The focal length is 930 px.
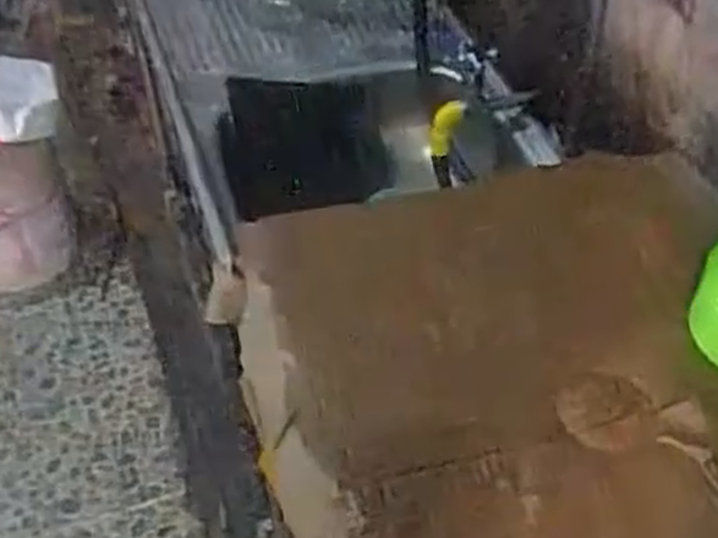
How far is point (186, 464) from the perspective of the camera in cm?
167.8

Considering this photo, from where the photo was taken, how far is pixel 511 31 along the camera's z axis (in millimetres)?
1057

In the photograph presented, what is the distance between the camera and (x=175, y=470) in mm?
1674

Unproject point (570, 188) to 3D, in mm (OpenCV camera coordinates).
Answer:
(181, -68, 791)

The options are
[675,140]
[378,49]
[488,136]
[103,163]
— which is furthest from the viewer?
[103,163]

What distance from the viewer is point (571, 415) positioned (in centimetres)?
62.3

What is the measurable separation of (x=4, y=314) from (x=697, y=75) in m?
1.53

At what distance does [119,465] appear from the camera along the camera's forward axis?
169.2 centimetres

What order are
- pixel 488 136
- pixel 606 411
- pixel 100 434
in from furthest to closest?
pixel 100 434 > pixel 488 136 > pixel 606 411

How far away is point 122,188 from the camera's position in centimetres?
211.9

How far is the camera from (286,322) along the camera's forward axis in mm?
697

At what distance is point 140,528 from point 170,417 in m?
0.23

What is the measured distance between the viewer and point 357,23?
1.25 metres

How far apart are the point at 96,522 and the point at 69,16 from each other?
1.37 metres

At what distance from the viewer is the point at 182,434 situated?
1.72 meters

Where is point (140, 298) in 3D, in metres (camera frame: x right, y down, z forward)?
(-0.445, 0.064, 1.932)

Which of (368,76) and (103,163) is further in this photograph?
(103,163)

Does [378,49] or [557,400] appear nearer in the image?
[557,400]

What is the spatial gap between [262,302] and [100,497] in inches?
42.54

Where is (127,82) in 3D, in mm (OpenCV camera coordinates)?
(-527, -424, 2221)

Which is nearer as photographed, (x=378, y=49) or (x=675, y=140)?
(x=675, y=140)

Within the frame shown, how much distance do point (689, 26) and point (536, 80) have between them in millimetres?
269

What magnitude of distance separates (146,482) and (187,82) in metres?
0.80
